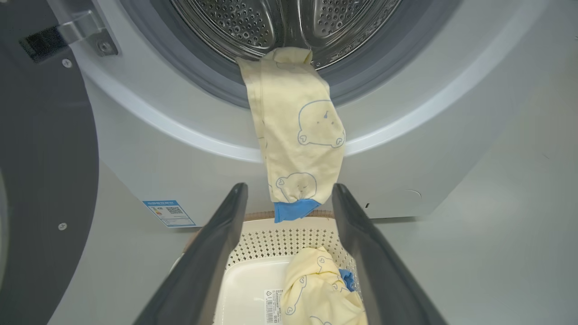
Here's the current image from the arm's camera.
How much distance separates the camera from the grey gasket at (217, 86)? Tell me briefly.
0.245 m.
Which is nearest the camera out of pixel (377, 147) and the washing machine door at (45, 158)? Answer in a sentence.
The nearer one is the washing machine door at (45, 158).
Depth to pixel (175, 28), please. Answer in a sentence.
That's 0.209 m.
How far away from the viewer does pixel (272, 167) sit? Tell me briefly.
Depth: 0.290 m.
